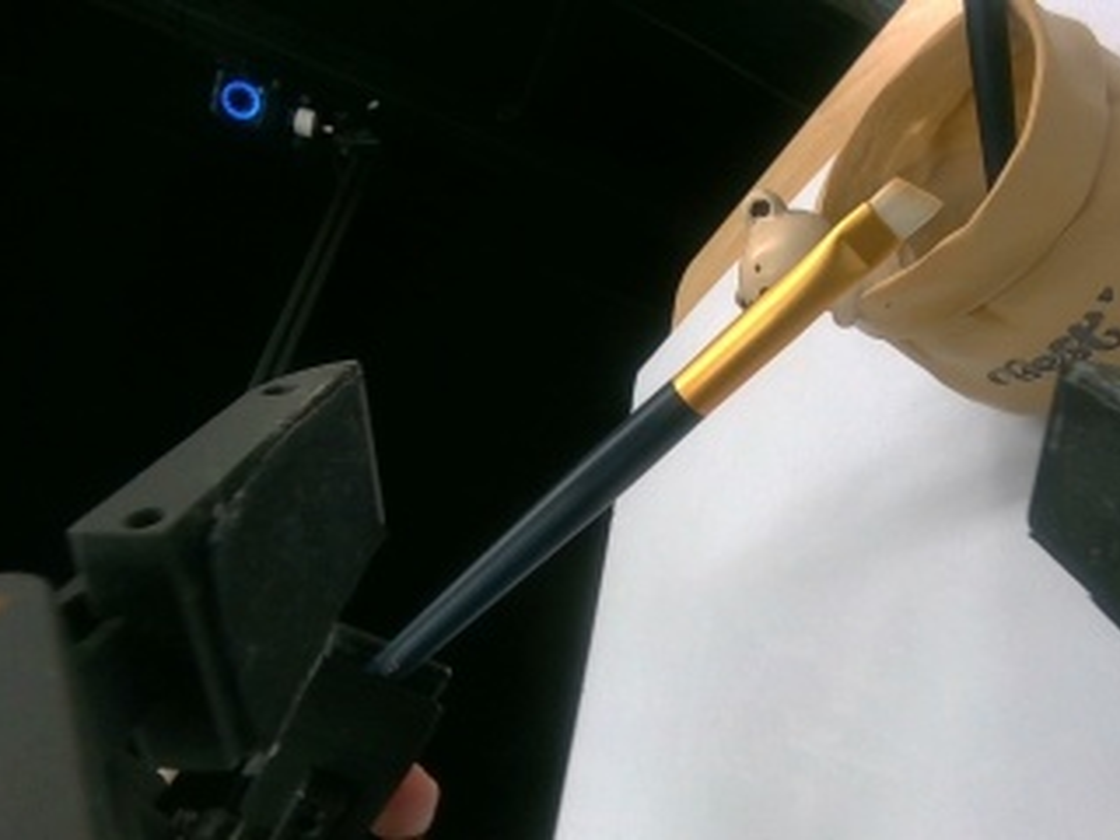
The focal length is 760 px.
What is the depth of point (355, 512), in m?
0.094
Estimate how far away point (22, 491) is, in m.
1.038
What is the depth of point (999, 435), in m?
0.229
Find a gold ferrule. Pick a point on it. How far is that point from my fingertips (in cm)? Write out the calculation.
Where the fingertips would meet: at (710, 464), depth ~ 11.2 cm
Gold ferrule: at (848, 253), depth ~ 10.5 cm
Ahead = object depth - fingertip depth = 10.5 - 11.2 = -0.7 cm
Right of the fingertips ~ 1.9 cm
Down from the fingertips ~ -3.0 cm
Distance = sqrt(ahead**2 + right**2 + down**2) = sqrt((-0.7)**2 + 1.9**2 + (-3.0)**2) = 3.6 cm
